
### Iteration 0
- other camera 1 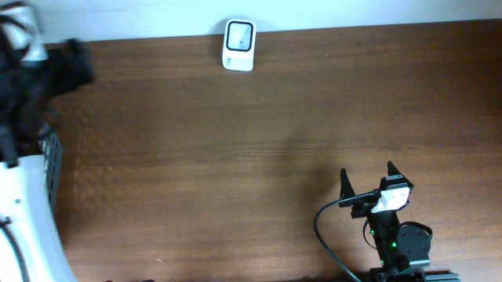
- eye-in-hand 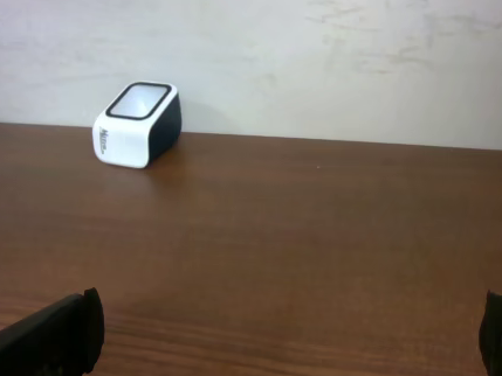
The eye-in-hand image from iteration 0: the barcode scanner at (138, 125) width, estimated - 12.5 centimetres.

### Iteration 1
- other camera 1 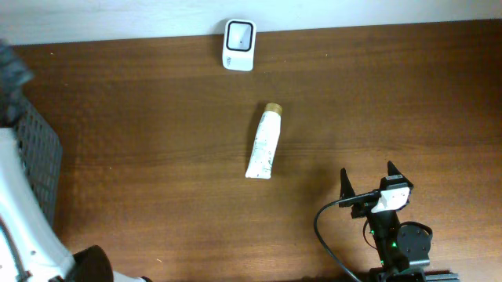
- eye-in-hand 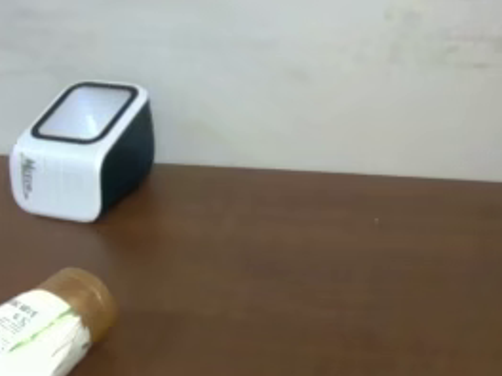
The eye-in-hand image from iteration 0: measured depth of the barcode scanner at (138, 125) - 50.8 centimetres.
